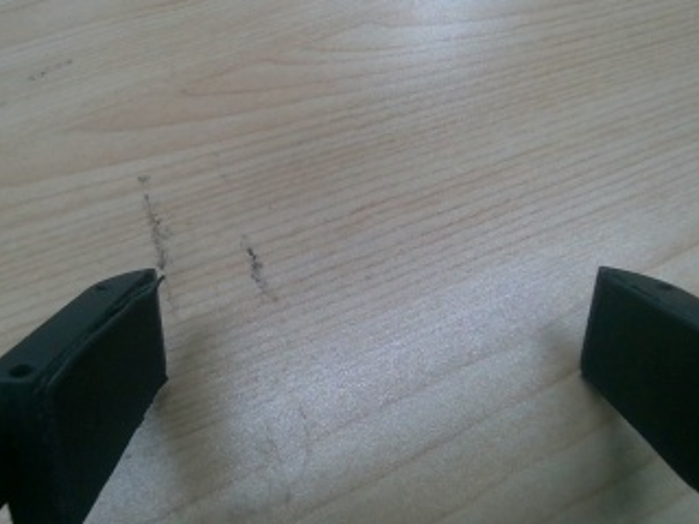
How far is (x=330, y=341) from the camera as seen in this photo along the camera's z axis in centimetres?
10.4

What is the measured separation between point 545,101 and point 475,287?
0.200 feet

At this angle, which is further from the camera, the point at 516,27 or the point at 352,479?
the point at 516,27

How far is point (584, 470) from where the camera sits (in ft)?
0.30

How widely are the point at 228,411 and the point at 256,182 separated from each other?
0.190ft

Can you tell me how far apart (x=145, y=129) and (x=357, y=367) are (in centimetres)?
9.0

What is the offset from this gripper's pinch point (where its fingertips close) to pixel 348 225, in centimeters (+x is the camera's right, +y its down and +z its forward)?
(-0.3, -1.6, 0.3)

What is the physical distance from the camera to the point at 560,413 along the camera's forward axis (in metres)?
0.10

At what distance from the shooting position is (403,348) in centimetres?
10.4

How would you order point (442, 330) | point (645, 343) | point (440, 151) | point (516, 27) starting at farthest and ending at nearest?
point (516, 27) > point (440, 151) > point (442, 330) > point (645, 343)

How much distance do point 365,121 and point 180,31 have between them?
0.232ft

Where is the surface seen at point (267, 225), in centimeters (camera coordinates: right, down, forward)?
(-2.1, -0.9, 11.7)

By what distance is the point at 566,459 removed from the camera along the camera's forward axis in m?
0.09

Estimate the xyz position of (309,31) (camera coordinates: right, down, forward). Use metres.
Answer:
(-0.013, -0.072, 0.147)

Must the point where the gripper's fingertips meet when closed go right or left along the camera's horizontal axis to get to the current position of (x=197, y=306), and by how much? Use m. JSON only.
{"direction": "left", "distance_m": 0.038}

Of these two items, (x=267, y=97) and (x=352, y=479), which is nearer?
(x=352, y=479)

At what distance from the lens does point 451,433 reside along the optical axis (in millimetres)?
96

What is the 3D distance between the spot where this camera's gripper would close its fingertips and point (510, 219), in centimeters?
4.0

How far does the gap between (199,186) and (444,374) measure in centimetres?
7.7

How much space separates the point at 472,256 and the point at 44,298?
10.3cm

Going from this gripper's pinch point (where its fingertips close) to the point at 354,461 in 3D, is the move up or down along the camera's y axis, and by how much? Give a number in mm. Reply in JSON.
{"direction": "down", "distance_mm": 32}

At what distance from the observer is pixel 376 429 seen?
9.6cm

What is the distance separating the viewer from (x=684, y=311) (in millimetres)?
70

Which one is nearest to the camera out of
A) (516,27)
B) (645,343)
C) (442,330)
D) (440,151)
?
(645,343)

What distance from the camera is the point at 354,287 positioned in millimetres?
110

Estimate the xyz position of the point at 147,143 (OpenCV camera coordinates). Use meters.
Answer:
(-0.057, -0.033, 0.129)

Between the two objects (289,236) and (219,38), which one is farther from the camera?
(219,38)
